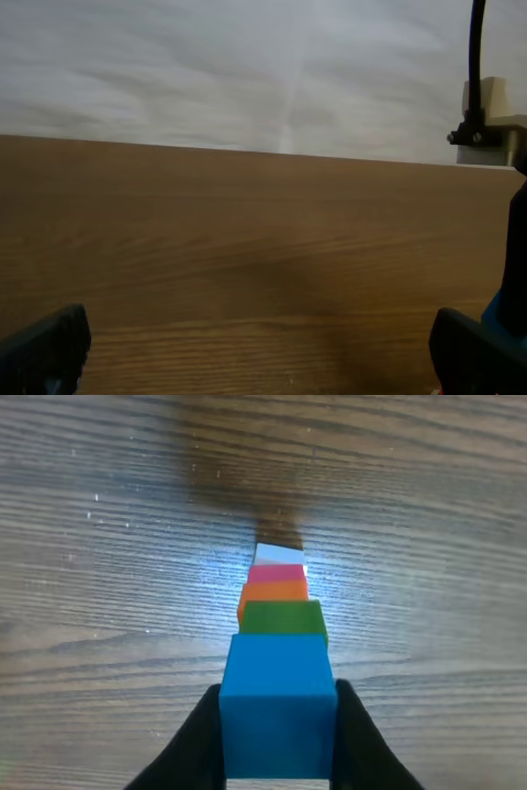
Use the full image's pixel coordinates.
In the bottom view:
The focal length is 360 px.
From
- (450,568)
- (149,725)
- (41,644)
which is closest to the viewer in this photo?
(450,568)

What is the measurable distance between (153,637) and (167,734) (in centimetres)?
7.7

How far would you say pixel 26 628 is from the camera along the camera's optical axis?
220mm

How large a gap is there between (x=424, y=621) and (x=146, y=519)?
0.169 meters

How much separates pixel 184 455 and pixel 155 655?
0.121m

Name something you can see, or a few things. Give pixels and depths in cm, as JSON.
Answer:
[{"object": "blue cube", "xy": [279, 691], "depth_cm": 7.9}]

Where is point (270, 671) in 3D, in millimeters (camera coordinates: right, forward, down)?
(2, 86, 19)

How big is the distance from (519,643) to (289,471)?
175mm

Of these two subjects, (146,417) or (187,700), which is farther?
(187,700)

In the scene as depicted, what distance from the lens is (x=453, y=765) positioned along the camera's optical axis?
0.256 m

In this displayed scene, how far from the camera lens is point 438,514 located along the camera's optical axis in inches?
7.41

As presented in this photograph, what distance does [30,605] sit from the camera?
21.4 cm

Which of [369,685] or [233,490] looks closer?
[233,490]

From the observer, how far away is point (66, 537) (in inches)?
7.77

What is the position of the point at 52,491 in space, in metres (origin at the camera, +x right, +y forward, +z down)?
(-0.110, 0.189, -0.052)

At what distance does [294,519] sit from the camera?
19.1cm

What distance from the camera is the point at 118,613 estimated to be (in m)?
0.215

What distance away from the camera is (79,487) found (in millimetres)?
187
